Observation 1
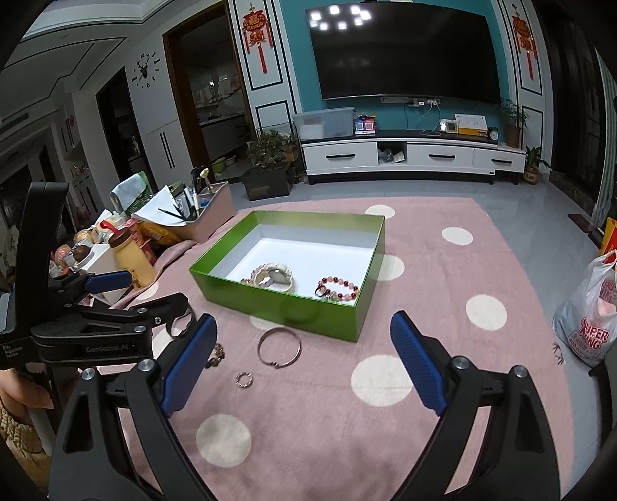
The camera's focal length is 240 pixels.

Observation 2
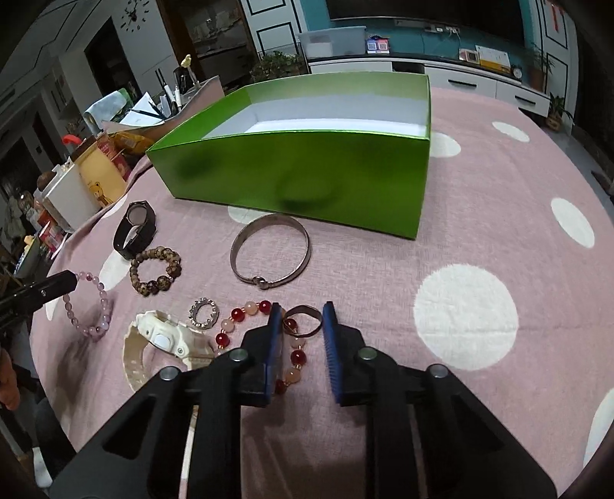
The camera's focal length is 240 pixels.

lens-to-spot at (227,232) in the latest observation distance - 20 centimetres.
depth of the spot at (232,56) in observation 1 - 294 centimetres.
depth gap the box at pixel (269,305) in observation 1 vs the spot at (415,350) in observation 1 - 22 centimetres.
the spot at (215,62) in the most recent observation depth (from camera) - 230 centimetres.
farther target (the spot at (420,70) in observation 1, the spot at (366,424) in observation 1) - The spot at (420,70) in observation 1.
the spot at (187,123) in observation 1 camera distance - 224 centimetres.
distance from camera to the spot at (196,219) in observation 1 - 55 centimetres.
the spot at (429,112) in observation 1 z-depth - 163 centimetres.
